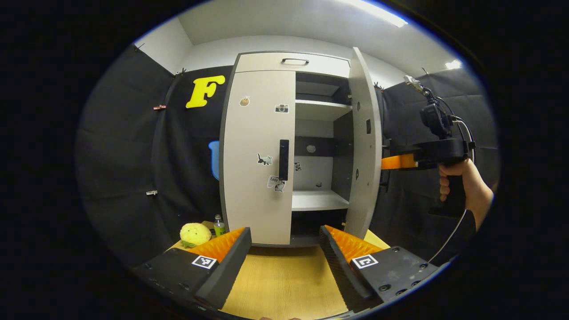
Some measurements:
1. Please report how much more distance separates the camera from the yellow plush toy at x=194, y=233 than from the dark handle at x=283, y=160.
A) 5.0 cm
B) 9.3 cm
B)
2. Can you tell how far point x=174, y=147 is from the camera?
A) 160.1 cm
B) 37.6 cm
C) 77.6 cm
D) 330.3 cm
C)
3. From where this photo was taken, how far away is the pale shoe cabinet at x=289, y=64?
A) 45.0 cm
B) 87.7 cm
A)
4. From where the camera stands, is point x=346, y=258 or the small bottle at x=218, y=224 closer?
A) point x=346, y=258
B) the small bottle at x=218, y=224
A)
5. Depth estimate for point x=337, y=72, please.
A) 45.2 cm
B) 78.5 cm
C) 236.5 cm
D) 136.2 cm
A)
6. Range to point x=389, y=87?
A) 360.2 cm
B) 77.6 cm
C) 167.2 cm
B)
